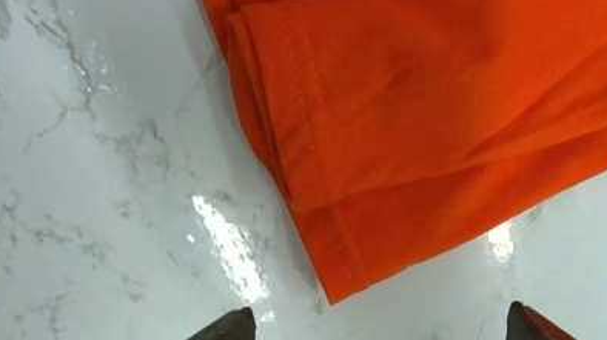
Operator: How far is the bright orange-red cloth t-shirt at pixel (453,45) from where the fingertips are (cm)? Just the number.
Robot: 10.0
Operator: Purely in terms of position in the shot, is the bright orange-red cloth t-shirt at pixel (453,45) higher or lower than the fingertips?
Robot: higher
